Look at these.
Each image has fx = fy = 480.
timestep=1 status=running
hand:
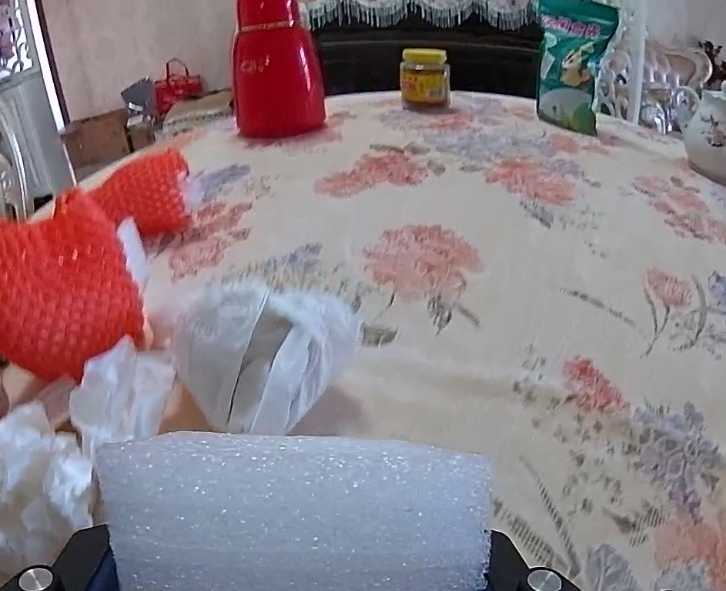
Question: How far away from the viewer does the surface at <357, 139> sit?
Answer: 25.2 in

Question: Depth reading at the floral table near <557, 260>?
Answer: 14.2 in

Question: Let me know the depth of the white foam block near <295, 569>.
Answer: 2.8 in

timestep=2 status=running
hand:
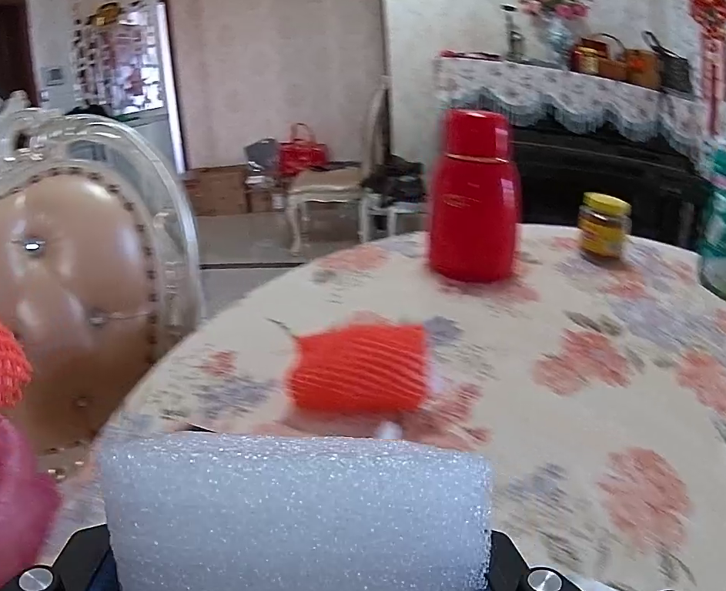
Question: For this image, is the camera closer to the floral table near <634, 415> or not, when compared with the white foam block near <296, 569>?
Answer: no

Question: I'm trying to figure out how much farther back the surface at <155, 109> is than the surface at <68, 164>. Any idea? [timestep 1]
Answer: 19.3 in

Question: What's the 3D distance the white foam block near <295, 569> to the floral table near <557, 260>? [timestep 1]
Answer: 13.5 in

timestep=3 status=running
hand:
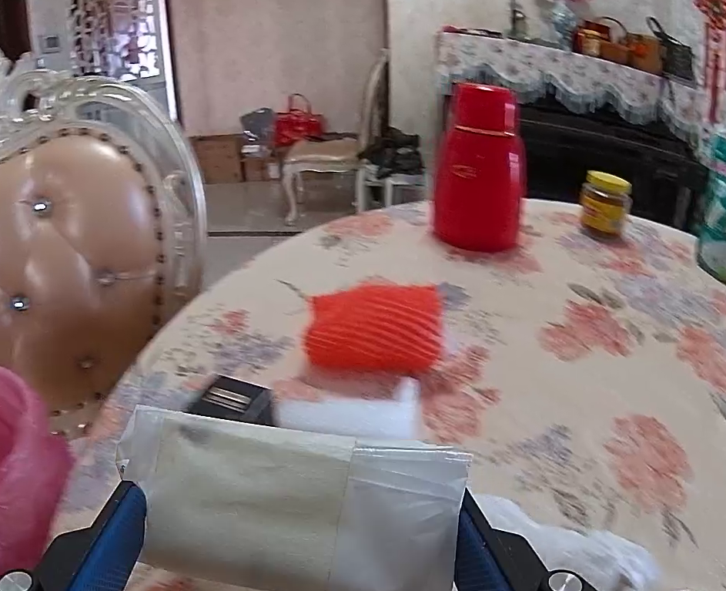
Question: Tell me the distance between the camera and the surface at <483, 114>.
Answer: 24.1 in

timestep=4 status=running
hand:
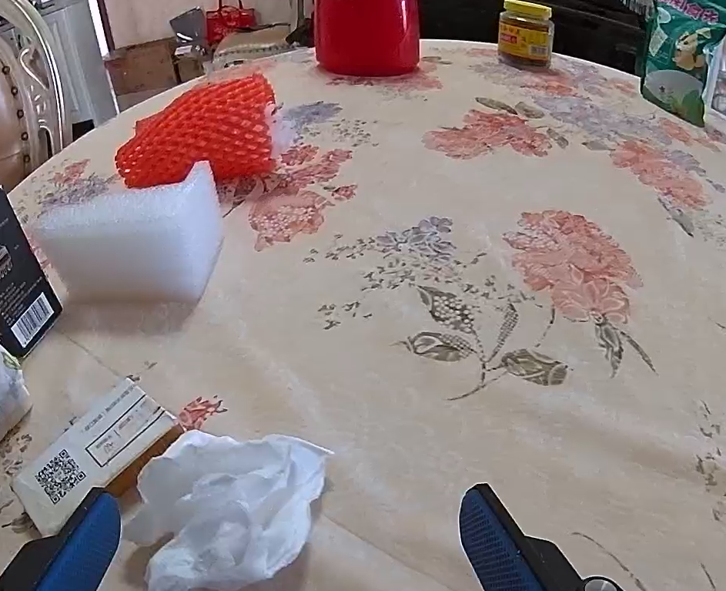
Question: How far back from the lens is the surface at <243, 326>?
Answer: 8.6 in

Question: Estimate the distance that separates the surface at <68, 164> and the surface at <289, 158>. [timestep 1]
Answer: 129.9 in

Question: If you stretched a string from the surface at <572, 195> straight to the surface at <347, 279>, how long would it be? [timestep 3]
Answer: 82.7 in

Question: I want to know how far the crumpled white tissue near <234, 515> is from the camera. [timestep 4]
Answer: 4.2 in

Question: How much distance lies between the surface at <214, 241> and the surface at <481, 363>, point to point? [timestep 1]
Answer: 9.8 in

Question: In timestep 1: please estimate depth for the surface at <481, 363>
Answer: 10.3 in

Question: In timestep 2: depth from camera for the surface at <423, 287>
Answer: 25.4 in

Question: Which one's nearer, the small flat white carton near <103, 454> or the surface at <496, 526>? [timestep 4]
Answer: the surface at <496, 526>

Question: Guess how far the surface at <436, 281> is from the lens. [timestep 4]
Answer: 9.7 in

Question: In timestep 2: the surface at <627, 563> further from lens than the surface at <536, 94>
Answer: no

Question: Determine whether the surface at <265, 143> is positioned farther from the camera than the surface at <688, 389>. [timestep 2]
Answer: yes

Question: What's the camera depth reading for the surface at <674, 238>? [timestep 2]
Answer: 92.1 in

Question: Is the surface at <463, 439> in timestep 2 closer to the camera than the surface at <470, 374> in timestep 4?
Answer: no

